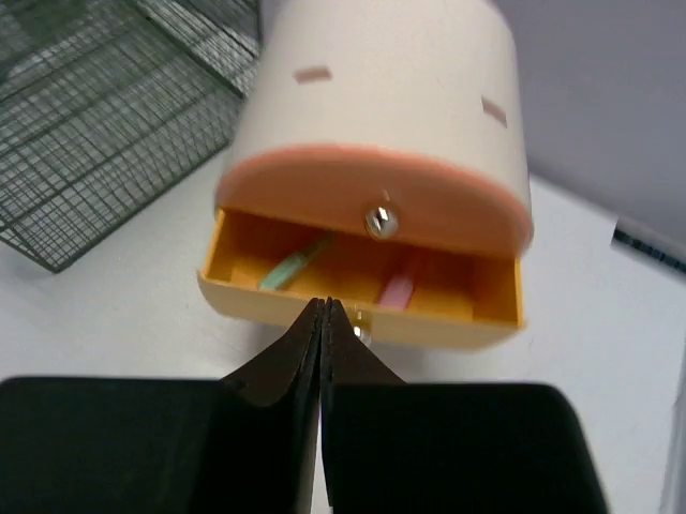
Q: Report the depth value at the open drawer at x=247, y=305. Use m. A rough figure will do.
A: 0.30 m
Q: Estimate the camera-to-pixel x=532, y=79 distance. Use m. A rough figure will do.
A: 0.45 m
